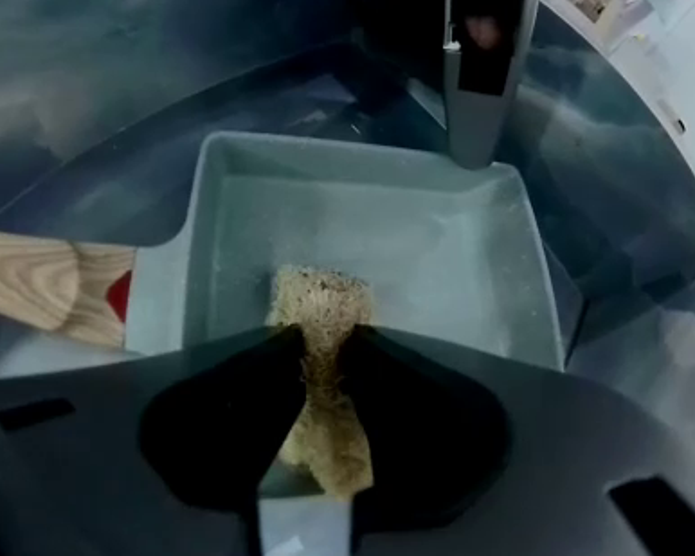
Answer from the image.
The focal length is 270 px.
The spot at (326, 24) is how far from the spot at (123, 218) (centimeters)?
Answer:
20.8 centimeters
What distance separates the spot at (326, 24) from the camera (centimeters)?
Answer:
15.4 centimeters
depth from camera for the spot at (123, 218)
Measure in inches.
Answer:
4.9 inches
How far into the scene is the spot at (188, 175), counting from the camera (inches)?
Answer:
5.4 inches
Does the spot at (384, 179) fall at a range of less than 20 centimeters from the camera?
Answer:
yes
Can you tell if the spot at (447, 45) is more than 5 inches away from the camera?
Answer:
no
